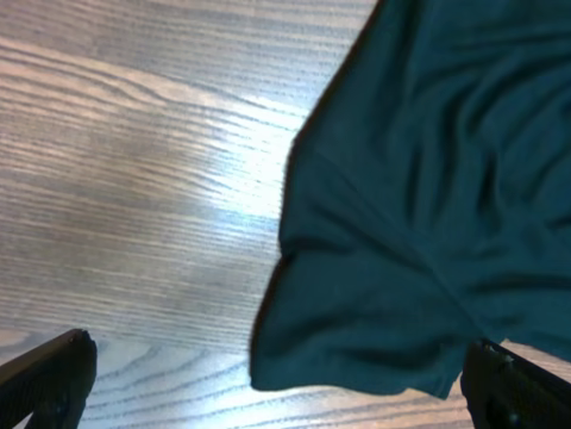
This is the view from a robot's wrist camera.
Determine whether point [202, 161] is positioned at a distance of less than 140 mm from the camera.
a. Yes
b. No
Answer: b.
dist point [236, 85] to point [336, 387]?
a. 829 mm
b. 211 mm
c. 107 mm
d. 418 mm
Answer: b.
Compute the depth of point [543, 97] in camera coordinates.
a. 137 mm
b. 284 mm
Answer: b.
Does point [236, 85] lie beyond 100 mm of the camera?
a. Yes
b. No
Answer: a.
